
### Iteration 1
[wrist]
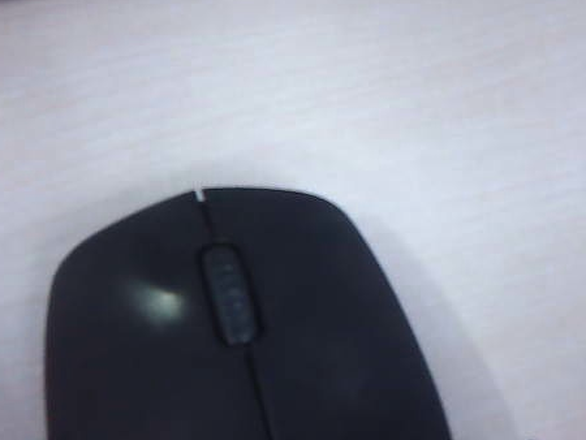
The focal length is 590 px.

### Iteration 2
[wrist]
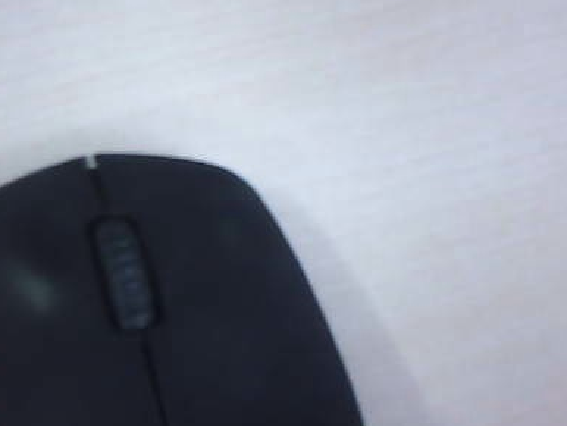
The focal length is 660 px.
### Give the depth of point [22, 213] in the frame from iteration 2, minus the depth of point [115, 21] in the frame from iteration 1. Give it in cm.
-4.5 cm

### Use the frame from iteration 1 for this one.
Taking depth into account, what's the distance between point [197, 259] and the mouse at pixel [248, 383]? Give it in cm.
2.3 cm

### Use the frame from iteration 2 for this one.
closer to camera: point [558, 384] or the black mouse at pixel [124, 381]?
the black mouse at pixel [124, 381]

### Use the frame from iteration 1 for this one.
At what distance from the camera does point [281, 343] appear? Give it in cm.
9.9 cm

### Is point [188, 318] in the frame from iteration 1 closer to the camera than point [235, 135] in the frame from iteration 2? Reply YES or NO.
YES

